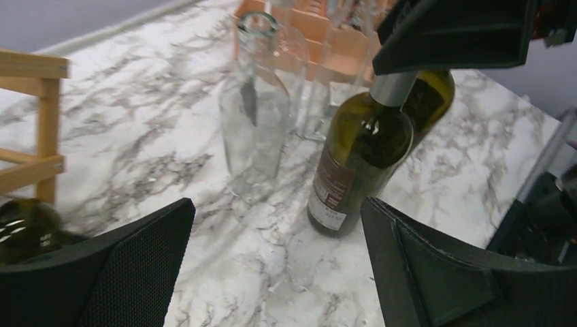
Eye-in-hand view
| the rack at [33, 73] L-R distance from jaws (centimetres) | left 22.6 |
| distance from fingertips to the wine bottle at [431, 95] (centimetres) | 21.3 |
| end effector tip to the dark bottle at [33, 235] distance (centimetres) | 27.0 |
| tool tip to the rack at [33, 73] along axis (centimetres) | 15.6 |
